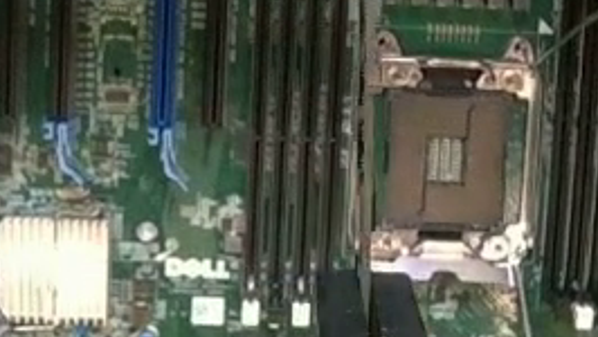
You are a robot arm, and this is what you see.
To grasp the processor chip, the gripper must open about 4.8 cm.
